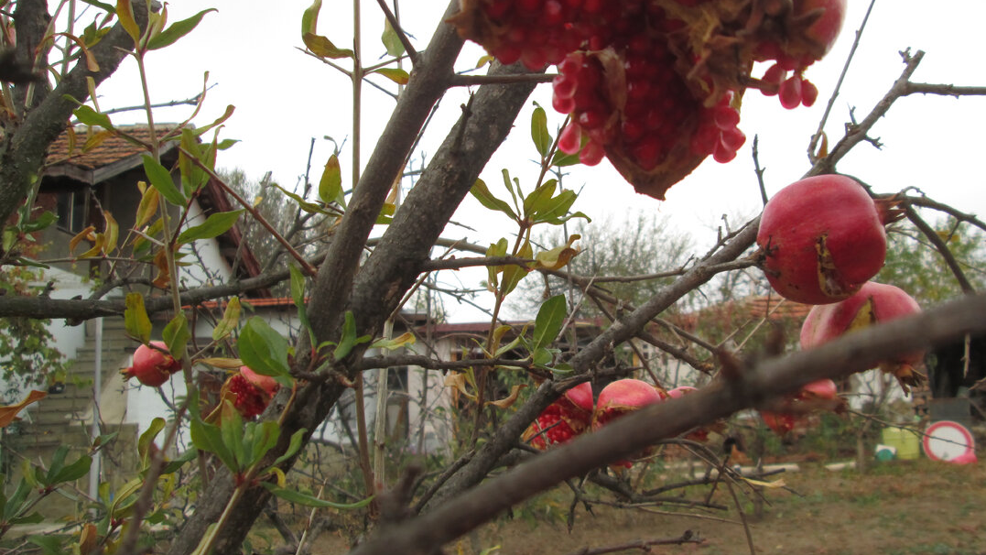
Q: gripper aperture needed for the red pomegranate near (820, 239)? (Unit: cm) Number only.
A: 8.0
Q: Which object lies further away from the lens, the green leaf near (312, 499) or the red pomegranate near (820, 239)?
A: red pomegranate
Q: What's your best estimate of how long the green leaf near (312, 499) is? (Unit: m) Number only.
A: 0.053
